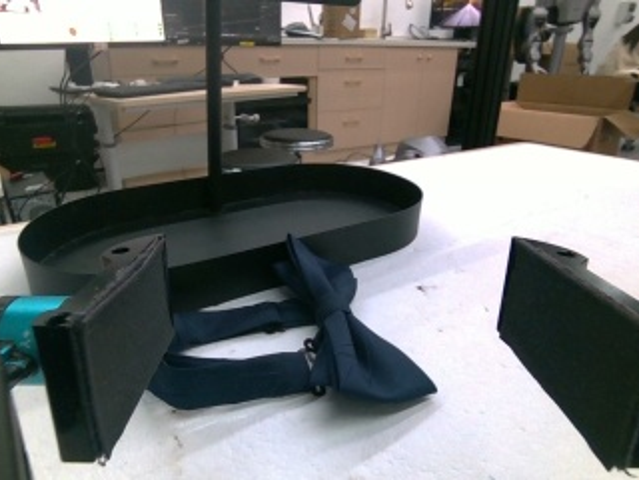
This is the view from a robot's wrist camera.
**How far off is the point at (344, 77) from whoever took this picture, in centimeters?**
307.7 centimeters

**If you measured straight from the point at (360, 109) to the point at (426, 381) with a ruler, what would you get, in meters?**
3.248 meters

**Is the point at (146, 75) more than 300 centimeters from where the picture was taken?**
Nope

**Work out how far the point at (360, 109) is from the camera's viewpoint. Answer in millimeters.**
3254 millimeters

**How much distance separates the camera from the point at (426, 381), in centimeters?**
18.6 centimeters

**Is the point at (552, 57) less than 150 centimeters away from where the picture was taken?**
Nope

